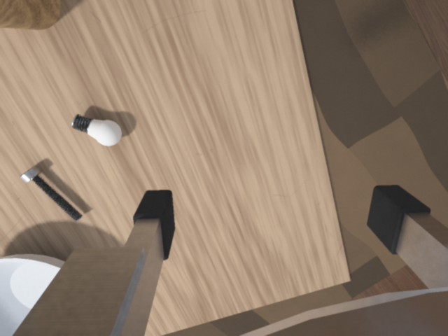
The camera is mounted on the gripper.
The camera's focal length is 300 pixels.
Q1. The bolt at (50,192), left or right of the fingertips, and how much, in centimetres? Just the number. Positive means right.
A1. -15.5

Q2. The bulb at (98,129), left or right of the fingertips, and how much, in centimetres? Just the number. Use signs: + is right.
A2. -10.6

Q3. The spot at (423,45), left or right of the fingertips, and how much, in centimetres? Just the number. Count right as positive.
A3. 13.6

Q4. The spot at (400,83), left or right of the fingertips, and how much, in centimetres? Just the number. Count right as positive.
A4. 12.5

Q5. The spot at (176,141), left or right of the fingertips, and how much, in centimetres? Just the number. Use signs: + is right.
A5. -5.3

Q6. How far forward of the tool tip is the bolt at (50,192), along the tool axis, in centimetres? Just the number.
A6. 12.3

